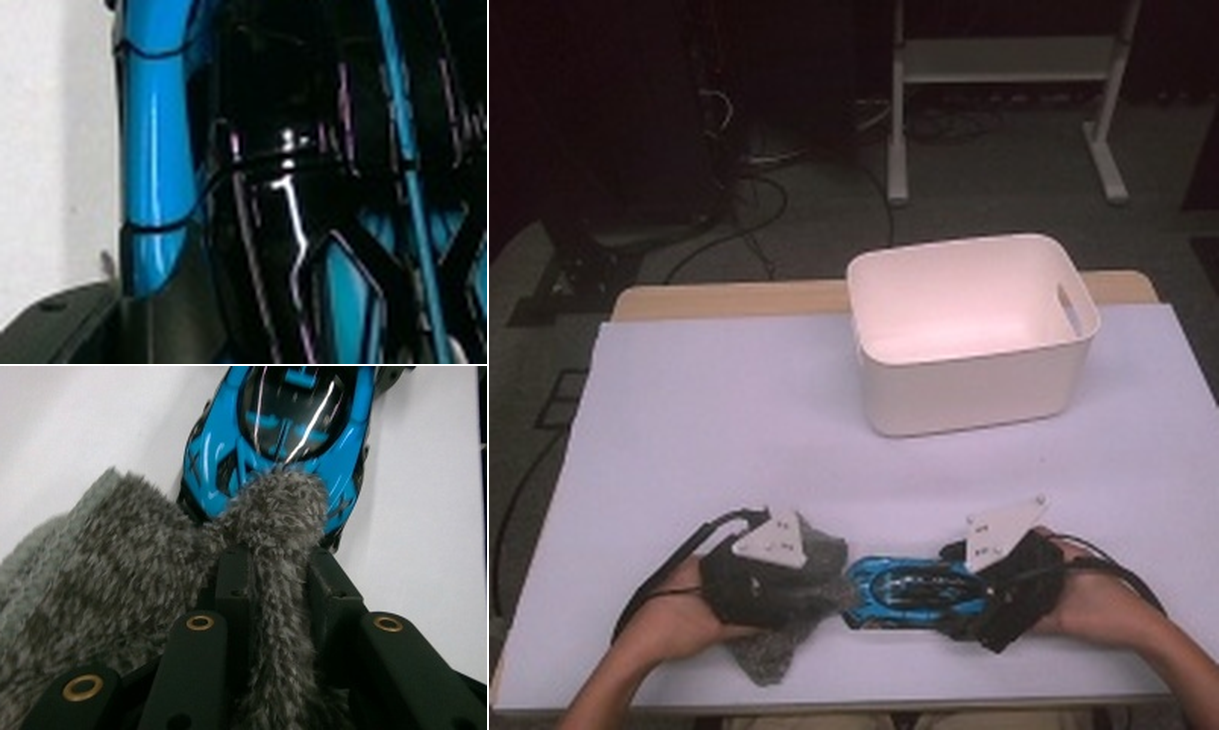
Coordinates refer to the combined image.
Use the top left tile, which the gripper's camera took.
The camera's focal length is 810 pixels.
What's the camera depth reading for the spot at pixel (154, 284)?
~8 cm
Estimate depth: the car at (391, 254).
~7 cm
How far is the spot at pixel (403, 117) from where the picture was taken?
~8 cm
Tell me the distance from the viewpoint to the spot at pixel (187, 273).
~8 cm
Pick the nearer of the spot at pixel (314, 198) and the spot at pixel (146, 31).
the spot at pixel (314, 198)
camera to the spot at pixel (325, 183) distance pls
~8 cm
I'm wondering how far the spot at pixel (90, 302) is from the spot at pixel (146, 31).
~3 cm
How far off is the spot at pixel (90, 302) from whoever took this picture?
~8 cm
